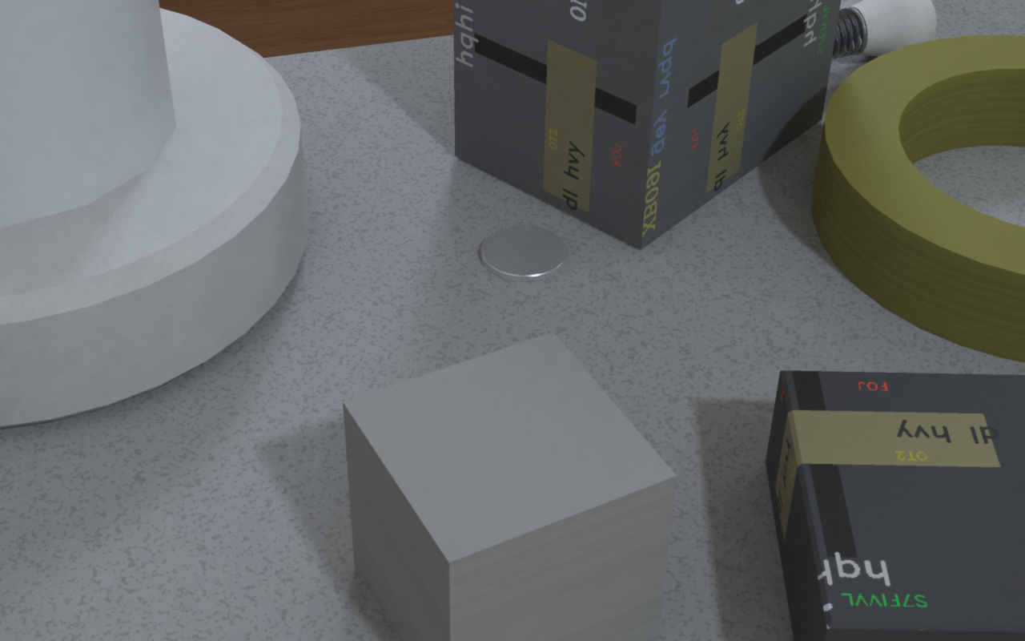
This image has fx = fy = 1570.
What's the depth to the surface at (978, 191)?
A) 41.3 cm
B) 76.2 cm
A
What is the depth value of the surface at (166, 7)?
A) 104.0 cm
B) 193.9 cm
B
Between the surface at (1022, 358) and the bulb seen at (883, 26), how far is it?
A) 13.1 cm
B) 6.9 cm
A
closer to camera: the surface at (274, 150) or the bulb seen at (883, 26)?
A) the surface at (274, 150)
B) the bulb seen at (883, 26)
A
For this image, is the camera closer to the surface at (1022, 358) or not, when compared with the surface at (582, 448)?
A) No
B) Yes
A
